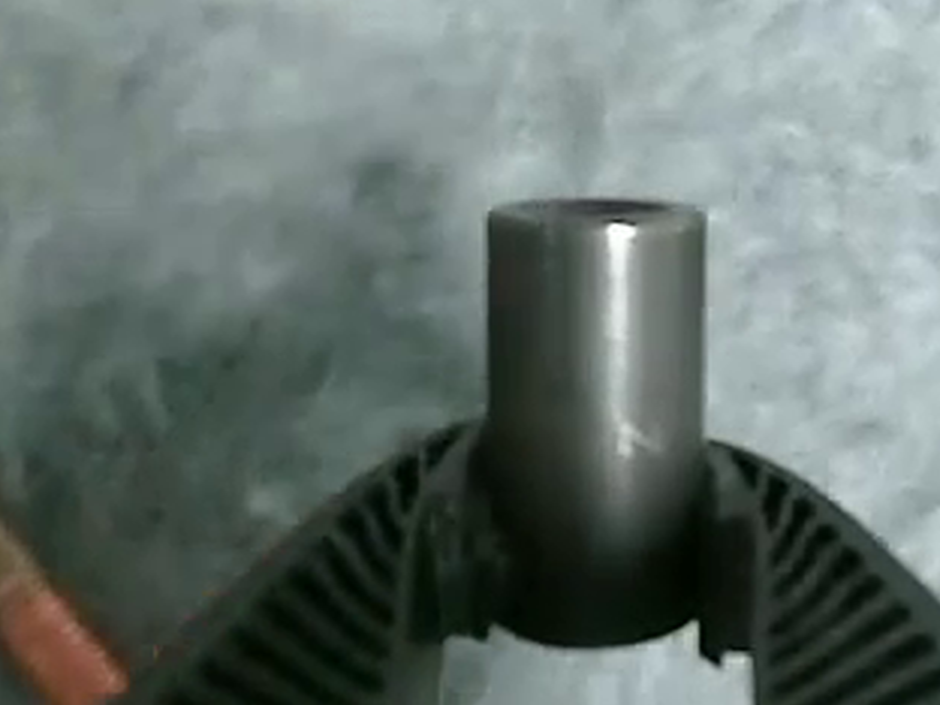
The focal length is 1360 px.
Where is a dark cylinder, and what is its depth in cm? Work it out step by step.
Location: (592, 465)
Endpoints: (486, 423), (700, 423)
Size in the image = 700 - 486 = 214 px
Physical size: about 1.8 cm
Depth = focal length * physical size / size in the image = 1360 * 1.8 / 214 = 11.4 cm
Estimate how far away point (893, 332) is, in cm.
17.9
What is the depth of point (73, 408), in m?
0.163
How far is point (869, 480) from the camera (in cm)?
17.1
